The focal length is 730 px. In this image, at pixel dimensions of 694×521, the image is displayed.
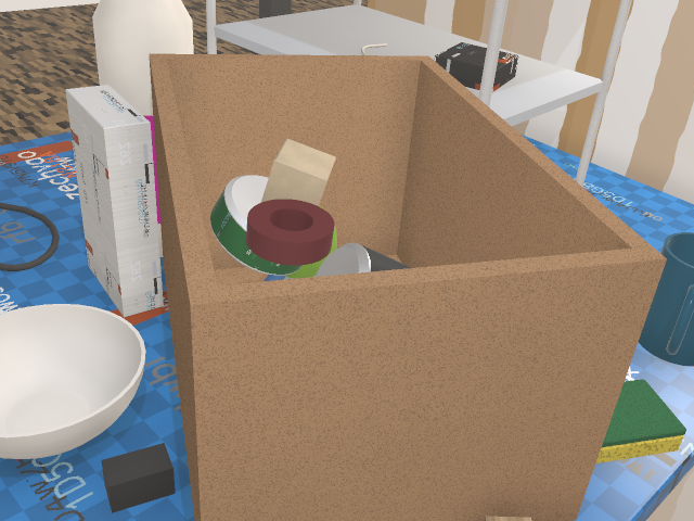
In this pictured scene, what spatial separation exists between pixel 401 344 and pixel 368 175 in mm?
388

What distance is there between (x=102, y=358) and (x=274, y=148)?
0.813 feet

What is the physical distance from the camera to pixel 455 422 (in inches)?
16.81

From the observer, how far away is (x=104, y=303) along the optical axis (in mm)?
702

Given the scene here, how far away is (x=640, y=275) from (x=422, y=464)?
16.9cm

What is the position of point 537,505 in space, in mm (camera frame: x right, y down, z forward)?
(130, 167, 495)

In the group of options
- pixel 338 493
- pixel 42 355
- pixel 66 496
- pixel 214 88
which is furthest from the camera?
pixel 214 88

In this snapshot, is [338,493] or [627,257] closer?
[627,257]

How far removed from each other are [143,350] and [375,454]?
22.5 centimetres

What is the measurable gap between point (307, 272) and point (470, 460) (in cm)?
25.7

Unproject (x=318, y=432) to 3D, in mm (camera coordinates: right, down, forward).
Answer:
(-16, 93, 400)

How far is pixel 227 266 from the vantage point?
0.761 metres

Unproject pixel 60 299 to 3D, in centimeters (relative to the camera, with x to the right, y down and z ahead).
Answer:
(-26.8, 3.6, 70.3)

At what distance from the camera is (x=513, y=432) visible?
0.446 m

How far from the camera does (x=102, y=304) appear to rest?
701mm

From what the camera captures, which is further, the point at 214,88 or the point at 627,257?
the point at 214,88

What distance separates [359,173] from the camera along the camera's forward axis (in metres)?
0.744

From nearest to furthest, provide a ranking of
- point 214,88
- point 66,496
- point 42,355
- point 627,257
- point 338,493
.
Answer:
point 627,257 < point 338,493 < point 66,496 < point 42,355 < point 214,88

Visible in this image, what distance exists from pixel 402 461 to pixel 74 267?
1.491 feet

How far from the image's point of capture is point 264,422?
386 millimetres

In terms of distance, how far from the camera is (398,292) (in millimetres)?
364

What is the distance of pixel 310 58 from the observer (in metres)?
0.673

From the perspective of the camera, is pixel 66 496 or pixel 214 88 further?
pixel 214 88
